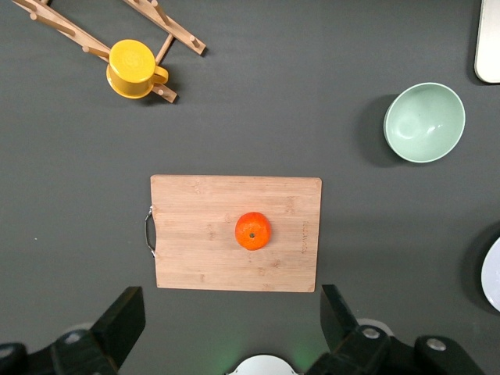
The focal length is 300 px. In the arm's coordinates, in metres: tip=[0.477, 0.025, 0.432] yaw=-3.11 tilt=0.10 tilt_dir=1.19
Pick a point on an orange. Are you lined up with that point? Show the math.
Orange: at (252, 230)
Going straight down, the gripper lands at: (255, 183)
Offset right in the picture ≈ -0.004 m
Offset up in the picture ≈ -0.075 m
Picture right, in the arm's axes = (cos(yaw), sin(yaw)) = (cos(-3.11), sin(-3.11)) = (-1.000, -0.032)
Picture up, in the arm's axes = (-sin(yaw), cos(yaw)) = (0.032, -1.000)
Move = offset right * picture right + offset up * picture up = -0.004 * (-1.000, -0.032) + (-0.075) * (0.032, -1.000) = (0.002, 0.075) m
Target = tip + move = (0.477, 0.025) + (0.002, 0.075) = (0.479, 0.100) m
Length of the move = sqrt(0.002^2 + 0.075^2) = 0.075 m
Lined up (within 0.02 m)? 0.075 >= 0.02, so no
